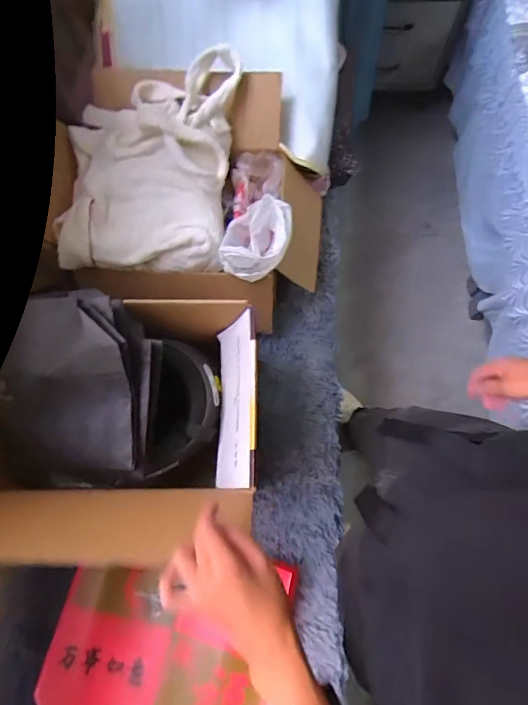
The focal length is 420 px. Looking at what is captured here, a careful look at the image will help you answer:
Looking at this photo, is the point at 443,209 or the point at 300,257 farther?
the point at 443,209

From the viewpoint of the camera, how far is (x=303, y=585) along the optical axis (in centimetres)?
76.6

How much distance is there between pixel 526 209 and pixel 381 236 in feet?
1.678

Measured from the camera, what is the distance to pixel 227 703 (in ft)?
2.264

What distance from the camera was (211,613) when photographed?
14.95 inches

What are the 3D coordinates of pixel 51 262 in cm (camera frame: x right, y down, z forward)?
(-38.8, -16.5, 77.3)

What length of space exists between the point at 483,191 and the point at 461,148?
0.306 meters

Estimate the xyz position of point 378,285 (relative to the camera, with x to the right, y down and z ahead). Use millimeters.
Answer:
(421, -247, 1557)

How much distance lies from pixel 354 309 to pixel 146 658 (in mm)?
1176

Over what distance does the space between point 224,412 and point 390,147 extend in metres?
1.383

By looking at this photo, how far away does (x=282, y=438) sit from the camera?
82.8 cm

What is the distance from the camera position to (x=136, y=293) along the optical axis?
2.673 feet

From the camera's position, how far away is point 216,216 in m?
0.790

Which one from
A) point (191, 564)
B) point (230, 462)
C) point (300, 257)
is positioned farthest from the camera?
point (300, 257)

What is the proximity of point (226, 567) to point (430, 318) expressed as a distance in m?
1.376

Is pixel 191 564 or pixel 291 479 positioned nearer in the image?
pixel 191 564

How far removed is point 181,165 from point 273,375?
43.6 cm

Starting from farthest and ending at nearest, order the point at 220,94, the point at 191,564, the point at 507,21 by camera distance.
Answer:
the point at 507,21 → the point at 220,94 → the point at 191,564

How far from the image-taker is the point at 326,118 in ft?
2.847

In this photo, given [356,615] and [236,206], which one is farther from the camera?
[236,206]

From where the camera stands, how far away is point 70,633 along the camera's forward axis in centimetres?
72.5

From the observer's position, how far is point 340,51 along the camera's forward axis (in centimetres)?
95.9

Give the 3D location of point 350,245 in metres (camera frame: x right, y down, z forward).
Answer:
(0.321, -0.395, 1.565)
